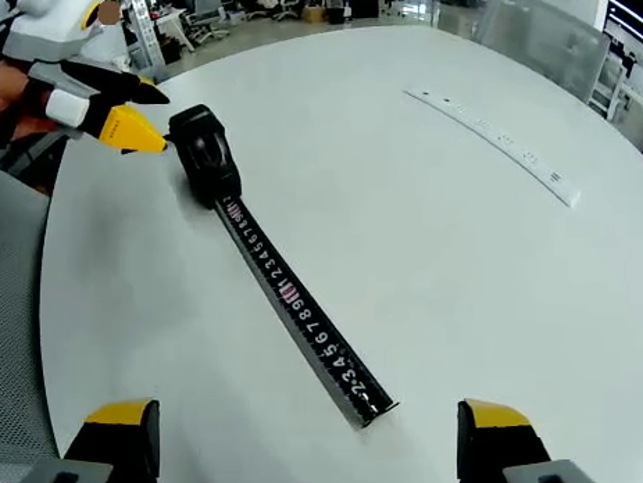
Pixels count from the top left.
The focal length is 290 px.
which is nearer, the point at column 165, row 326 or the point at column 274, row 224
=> The point at column 165, row 326 is nearer the lens.
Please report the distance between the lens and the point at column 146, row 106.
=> It's about 46.7 centimetres away.
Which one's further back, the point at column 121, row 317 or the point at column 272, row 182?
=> The point at column 272, row 182 is more distant.
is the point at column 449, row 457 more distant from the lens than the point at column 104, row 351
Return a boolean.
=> False
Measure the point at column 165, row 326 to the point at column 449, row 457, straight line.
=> Around 22.4 centimetres.
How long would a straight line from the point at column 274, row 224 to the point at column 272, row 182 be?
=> Estimated: 5.5 centimetres.
